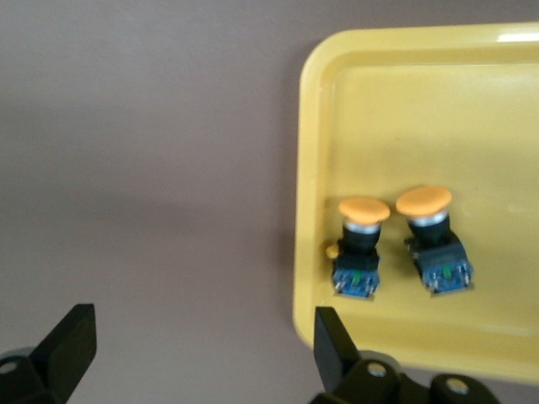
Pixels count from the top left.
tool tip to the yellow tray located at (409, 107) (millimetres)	224
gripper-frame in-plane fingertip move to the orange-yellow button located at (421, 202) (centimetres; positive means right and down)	(+16, -3)
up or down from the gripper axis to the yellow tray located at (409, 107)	up
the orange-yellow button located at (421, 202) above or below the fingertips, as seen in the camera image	above
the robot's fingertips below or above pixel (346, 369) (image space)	above
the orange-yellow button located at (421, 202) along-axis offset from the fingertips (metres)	0.12
